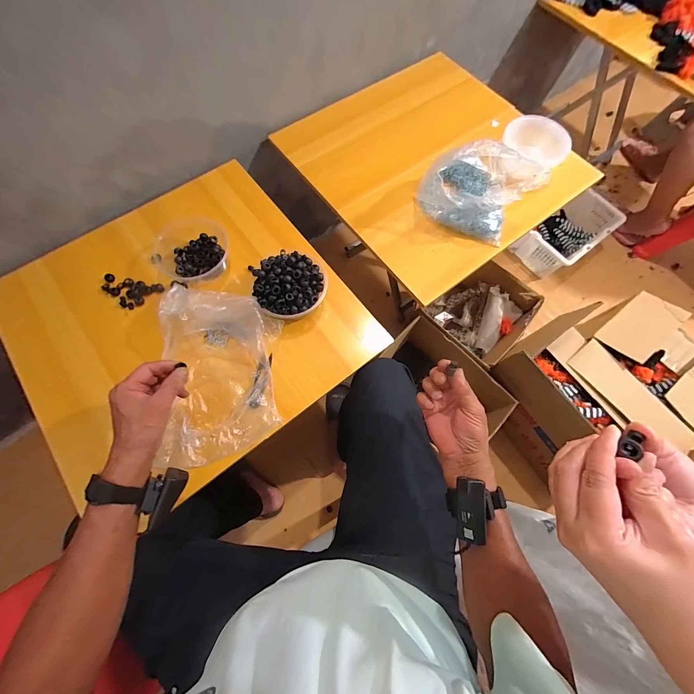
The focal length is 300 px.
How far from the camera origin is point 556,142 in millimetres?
684

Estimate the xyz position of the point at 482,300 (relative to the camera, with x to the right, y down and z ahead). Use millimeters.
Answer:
(455, -156, 1013)

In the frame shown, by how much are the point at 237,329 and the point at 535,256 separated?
1.176m

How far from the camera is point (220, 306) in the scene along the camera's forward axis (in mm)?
554

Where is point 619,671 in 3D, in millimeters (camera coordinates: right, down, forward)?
(383, 456, 424)

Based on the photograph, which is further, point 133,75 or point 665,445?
point 133,75

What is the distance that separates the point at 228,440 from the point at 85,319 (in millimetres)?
412

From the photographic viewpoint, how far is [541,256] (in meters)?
1.168

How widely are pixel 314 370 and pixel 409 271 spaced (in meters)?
0.292

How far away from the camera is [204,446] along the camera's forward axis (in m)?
0.521

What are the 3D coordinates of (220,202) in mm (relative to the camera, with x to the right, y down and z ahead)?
(-302, -344, 717)

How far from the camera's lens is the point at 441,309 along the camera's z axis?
106.4 centimetres

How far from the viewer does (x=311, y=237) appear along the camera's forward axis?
1212 mm

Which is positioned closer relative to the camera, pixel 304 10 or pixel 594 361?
pixel 304 10

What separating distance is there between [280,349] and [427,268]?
0.356m

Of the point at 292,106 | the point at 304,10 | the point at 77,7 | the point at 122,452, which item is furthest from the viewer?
the point at 292,106

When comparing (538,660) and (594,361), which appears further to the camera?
(594,361)

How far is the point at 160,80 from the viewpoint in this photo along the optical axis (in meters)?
0.580

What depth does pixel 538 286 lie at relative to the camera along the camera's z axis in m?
1.243

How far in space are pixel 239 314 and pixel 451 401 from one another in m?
0.398

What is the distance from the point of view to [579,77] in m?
1.589

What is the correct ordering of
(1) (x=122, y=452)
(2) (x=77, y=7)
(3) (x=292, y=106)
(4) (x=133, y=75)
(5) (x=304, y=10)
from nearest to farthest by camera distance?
(1) (x=122, y=452) < (2) (x=77, y=7) < (4) (x=133, y=75) < (5) (x=304, y=10) < (3) (x=292, y=106)

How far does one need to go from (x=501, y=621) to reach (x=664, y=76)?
1.420 meters
